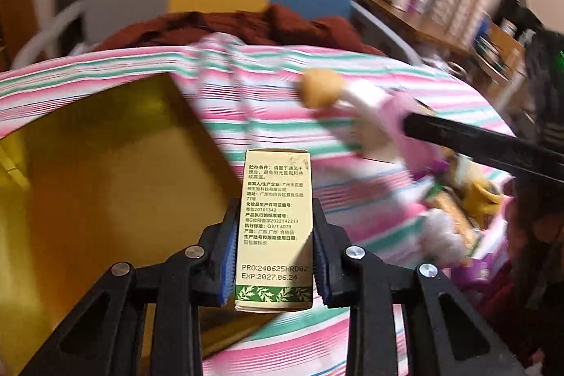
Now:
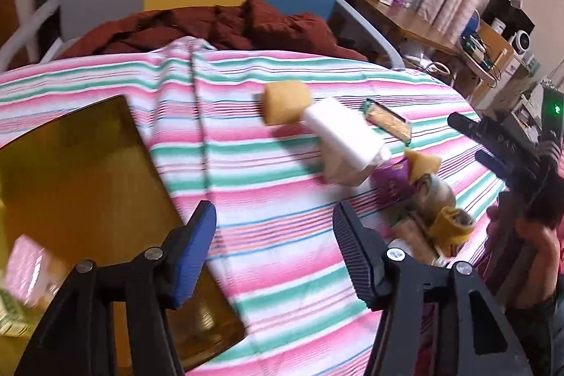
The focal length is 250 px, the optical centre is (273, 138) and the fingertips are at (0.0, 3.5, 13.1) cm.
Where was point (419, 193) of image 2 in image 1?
[450, 169]
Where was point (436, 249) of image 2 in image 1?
[471, 220]
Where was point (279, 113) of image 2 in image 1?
[316, 97]
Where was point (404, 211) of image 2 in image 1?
[438, 185]
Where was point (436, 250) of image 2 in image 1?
[471, 221]
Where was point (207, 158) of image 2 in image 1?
[251, 134]
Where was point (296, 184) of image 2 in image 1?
[336, 159]
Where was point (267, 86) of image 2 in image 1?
[301, 74]
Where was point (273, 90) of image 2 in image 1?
[309, 77]
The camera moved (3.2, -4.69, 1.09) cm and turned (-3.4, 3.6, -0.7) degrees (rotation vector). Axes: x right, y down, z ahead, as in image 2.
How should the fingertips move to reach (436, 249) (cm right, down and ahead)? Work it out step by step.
Match in image 1: (471, 220)
Lens distortion: too large to triangulate
Estimated depth ≈ 24.8 cm
Right of the camera ≈ 21.1 cm
Down from the camera ≈ 14.4 cm
Offset = (right, down, depth) - fingertips = (21.1, 14.4, 24.8) - (0.0, 3.5, 13.1) = (21.1, 10.9, 11.7) cm
Would the fingertips close on that exact spot? no
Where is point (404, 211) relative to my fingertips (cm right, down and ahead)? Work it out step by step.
Match in image 1: (438, 185)
Lens distortion: significant, but it mostly cancels in the depth
With the camera's turn undone = (438, 185) rotated by (3.4, -3.6, 0.7) degrees = (414, 170)
Disparity in y = 170 - 211 = -41 px
Pixels from centre = 170 - 138 = 32 px
Depth = (focal length * move down - pixels from centre * move ahead) / disparity = (250 * (-4.69) - 32 * 1.09) / (-41) = (-1172.5 - 34.88) / (-41) = -1207.38 / (-41) = 29.4 cm
Right of the camera ≈ 17.7 cm
Down from the camera ≈ 9.8 cm
Offset = (right, down, depth) - fingertips = (17.7, 9.8, 29.4) - (0.0, 3.5, 13.1) = (17.7, 6.3, 16.3) cm
Would the fingertips close on that exact spot? no
